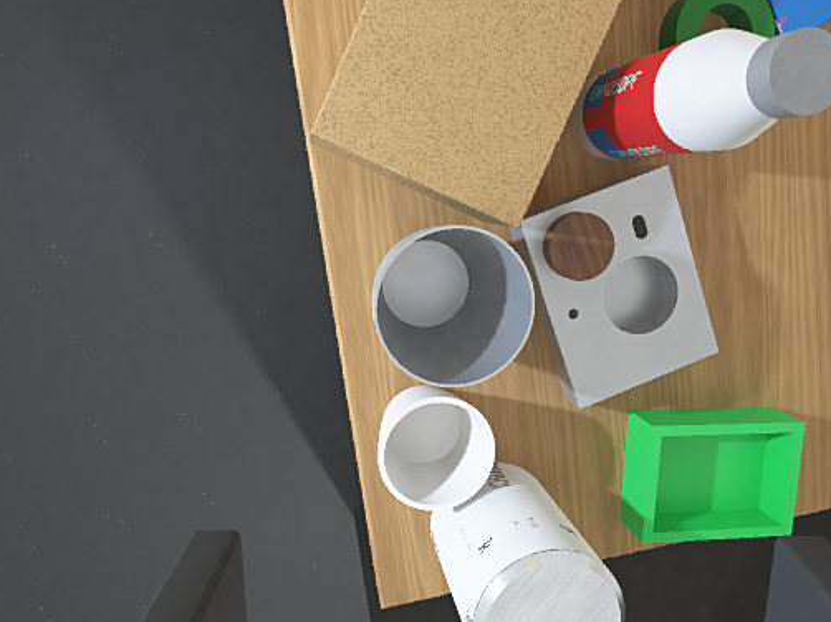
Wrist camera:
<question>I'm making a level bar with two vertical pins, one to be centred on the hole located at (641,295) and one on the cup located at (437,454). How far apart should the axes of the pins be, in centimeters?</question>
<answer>14</answer>
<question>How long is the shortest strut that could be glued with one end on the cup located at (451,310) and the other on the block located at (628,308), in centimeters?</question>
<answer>3</answer>
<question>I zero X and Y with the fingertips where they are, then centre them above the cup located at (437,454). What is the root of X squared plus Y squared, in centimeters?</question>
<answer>10</answer>
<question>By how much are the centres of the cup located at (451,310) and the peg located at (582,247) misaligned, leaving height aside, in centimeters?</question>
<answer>8</answer>
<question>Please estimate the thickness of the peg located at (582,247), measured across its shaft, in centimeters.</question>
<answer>4</answer>
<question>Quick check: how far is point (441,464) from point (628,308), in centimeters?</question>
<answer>14</answer>
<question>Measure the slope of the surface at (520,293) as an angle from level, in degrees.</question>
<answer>86</answer>
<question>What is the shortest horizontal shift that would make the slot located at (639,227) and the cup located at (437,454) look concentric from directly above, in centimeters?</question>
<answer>17</answer>
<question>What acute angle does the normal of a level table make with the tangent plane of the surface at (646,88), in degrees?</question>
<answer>0</answer>
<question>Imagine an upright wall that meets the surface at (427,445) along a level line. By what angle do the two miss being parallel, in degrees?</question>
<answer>90</answer>
